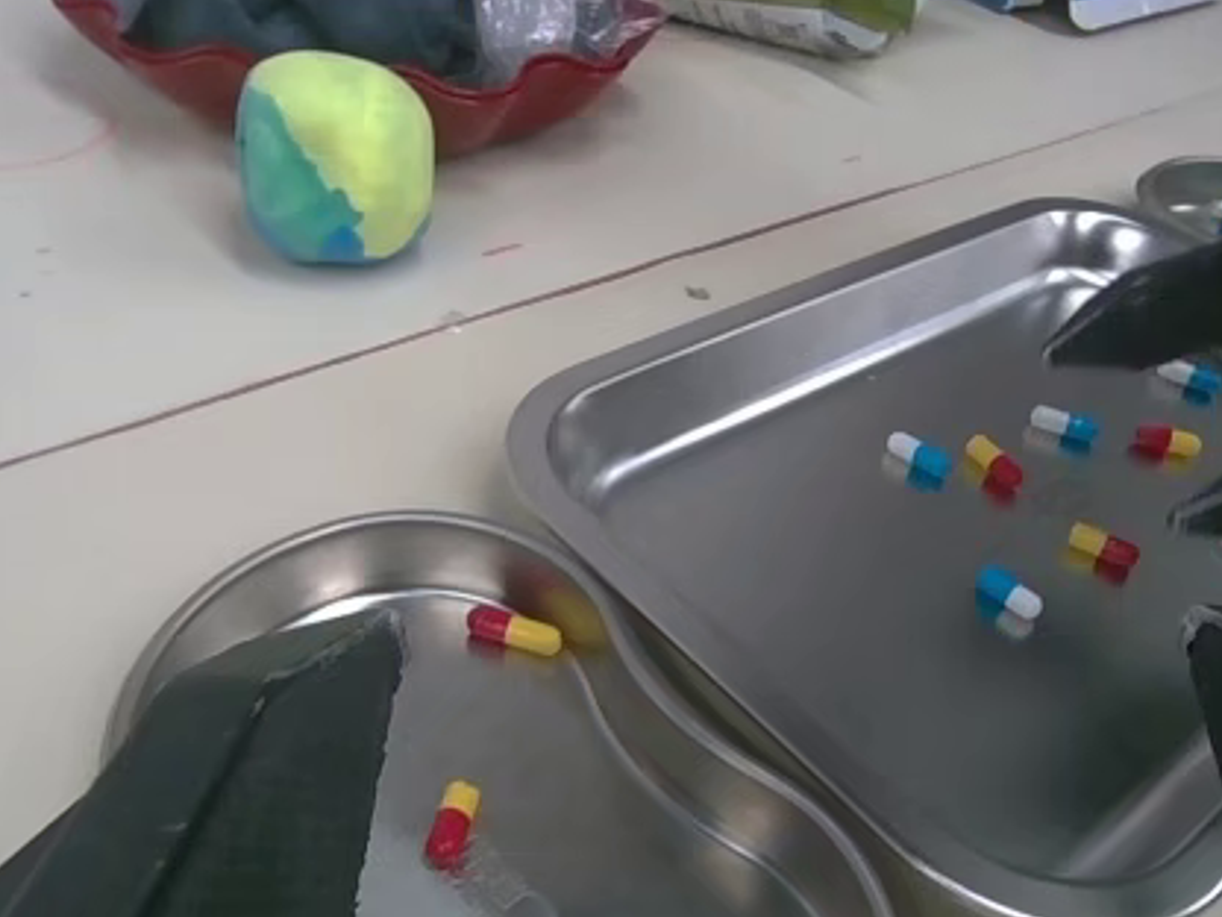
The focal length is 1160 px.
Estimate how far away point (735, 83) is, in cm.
56.5
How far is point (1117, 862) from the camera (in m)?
0.247
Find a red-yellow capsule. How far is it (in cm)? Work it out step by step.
Pixel: (447, 836)
Edges: (439, 867), (467, 783)
Span in pixels = √((467 - 439)² + (867 - 783)²) = 89 px
Physical span ≈ 1.8 cm
Depth = focal length · physical span / span in pixels = 1160 · 1.8 / 89 = 23.5 cm
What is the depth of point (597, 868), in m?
0.234
